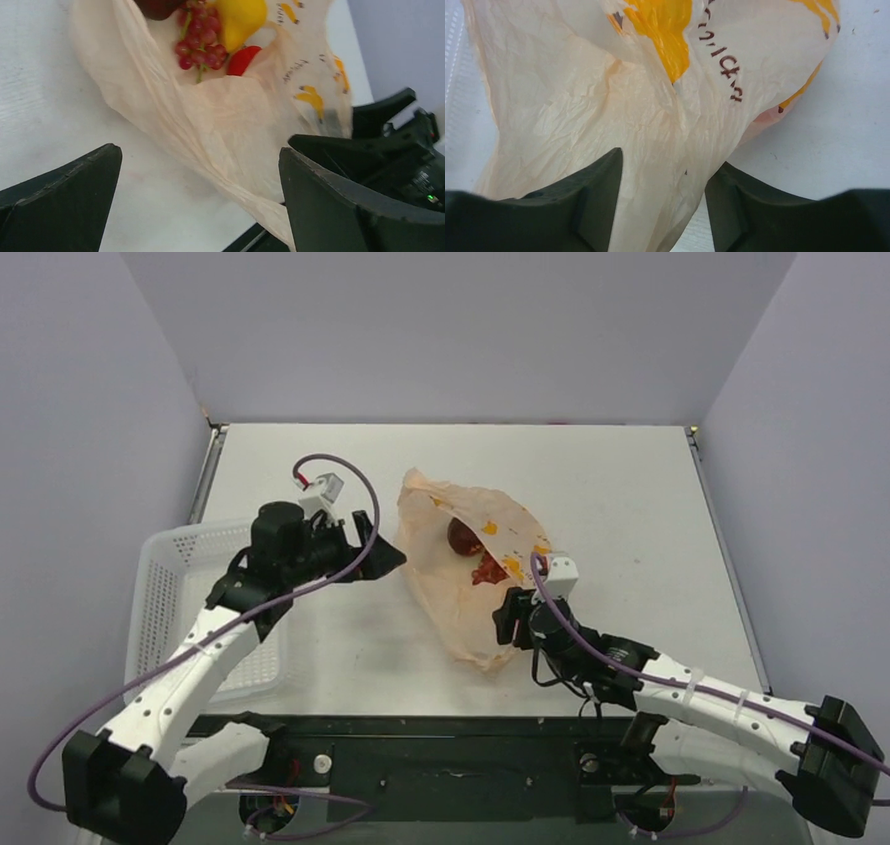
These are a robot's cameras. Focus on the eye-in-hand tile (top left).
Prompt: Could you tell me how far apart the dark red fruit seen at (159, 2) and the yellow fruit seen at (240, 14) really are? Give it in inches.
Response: Best guess: 3.8 inches.

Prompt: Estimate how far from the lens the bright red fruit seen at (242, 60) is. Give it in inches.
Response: The camera is 15.3 inches from the bright red fruit seen at (242, 60).

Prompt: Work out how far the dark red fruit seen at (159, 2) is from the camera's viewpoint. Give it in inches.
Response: Depth: 12.7 inches.

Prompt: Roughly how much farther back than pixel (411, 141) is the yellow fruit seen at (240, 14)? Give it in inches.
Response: Estimated 3.7 inches.

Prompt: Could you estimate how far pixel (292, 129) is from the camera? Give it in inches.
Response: Close to 14.6 inches.

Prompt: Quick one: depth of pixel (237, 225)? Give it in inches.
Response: Estimated at 17.1 inches.

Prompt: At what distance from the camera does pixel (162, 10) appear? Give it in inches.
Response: 13.1 inches from the camera.

